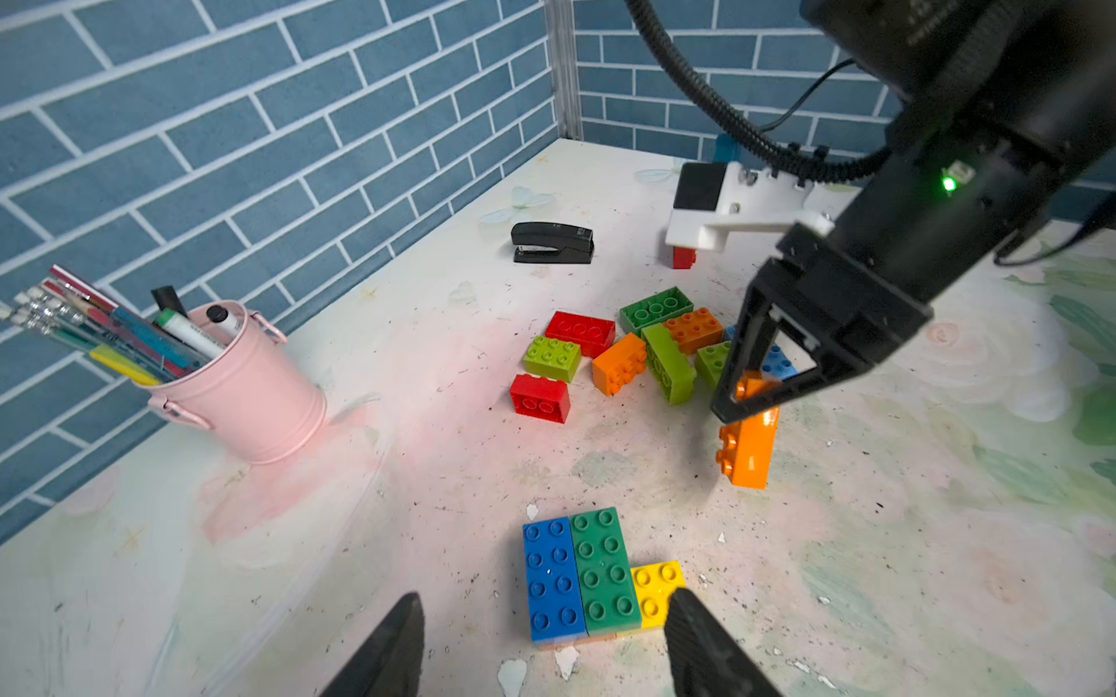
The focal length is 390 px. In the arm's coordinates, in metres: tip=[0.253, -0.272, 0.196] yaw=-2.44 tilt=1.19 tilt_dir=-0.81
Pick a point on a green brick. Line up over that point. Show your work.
Green brick: at (610, 601)
Going straight down, the gripper lands at: (591, 680)
Offset right in the picture ≈ 0.016 m
Offset up in the picture ≈ 0.031 m
Picture right, in the arm's axes = (cos(yaw), sin(yaw)) = (cos(-2.44), sin(-2.44)) = (-0.764, -0.645)
Picture up, in the arm's axes = (-sin(yaw), cos(yaw)) = (0.645, -0.764)
Move = offset right × picture right + offset up × picture up = 0.016 × (-0.764, -0.645) + 0.031 × (0.645, -0.764) = (0.008, -0.034) m
Target = tip + move = (0.253, -0.272) + (0.008, -0.034) = (0.261, -0.306) m
Distance to move = √(0.008² + (-0.034)²) = 0.035 m
Already lined up (within 0.02 m)? 0.035 ≥ 0.02, so no
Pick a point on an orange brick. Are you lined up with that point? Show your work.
Orange brick: at (695, 330)
Going straight down, the gripper lands at: (591, 680)
Offset right in the picture ≈ 0.117 m
Offset up in the picture ≈ 0.240 m
Picture right, in the arm's axes = (cos(yaw), sin(yaw)) = (cos(-2.44), sin(-2.44)) = (-0.764, -0.645)
Picture up, in the arm's axes = (-sin(yaw), cos(yaw)) = (0.645, -0.764)
Move = offset right × picture right + offset up × picture up = 0.117 × (-0.764, -0.645) + 0.240 × (0.645, -0.764) = (0.065, -0.259) m
Target = tip + move = (0.253, -0.272) + (0.065, -0.259) = (0.318, -0.531) m
Distance to move = √(0.065² + (-0.259)²) = 0.267 m
Lined up (within 0.02 m)? 0.267 ≥ 0.02, so no
